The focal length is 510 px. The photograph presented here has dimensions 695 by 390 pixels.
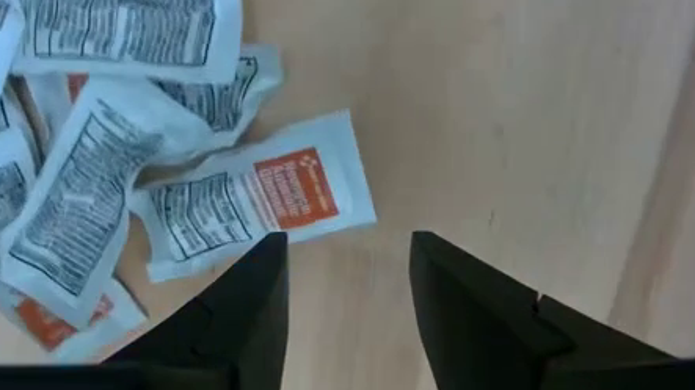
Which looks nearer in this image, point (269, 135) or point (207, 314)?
point (207, 314)

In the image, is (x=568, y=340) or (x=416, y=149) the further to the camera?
(x=416, y=149)

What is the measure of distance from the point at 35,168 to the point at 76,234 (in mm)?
20

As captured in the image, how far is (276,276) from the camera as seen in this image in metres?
0.084

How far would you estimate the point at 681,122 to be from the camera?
0.124 meters

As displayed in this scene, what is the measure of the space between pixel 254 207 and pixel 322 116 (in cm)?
2.7

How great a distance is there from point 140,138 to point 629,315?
0.418 ft

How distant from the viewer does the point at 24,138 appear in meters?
0.115

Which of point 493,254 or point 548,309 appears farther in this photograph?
point 493,254

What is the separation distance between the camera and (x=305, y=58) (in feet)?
0.393

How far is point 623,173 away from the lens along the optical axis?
127 mm

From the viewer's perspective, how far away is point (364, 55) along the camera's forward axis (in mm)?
120

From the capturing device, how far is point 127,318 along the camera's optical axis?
0.128 m

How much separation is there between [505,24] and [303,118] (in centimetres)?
5.2

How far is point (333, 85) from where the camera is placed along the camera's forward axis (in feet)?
0.398

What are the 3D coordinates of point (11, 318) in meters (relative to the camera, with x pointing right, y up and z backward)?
(-0.085, -0.031, -0.124)

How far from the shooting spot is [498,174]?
0.127 meters

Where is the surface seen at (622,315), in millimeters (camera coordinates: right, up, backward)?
(69, -30, -135)

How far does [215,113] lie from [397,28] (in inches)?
1.83

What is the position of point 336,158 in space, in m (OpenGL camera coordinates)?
(-0.003, 0.009, -0.120)

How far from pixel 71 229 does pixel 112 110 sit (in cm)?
2.9
